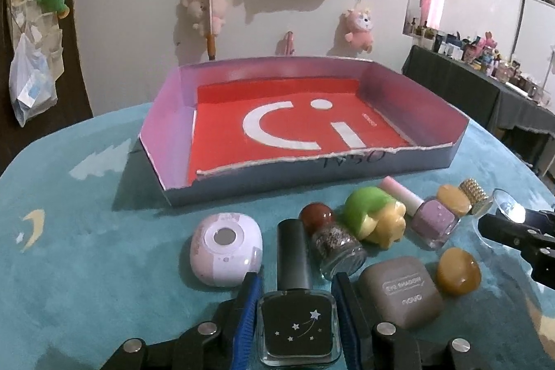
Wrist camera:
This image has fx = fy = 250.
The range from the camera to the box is 9.2 in.
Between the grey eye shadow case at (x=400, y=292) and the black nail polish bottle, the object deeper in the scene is the grey eye shadow case.
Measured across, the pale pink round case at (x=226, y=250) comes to 1.8 in.
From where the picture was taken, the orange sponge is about 5.8 in away.
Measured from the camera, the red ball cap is 6.7 in away.
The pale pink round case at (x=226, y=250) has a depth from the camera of 5.7 in.
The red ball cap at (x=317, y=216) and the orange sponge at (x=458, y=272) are 4.3 in apart.
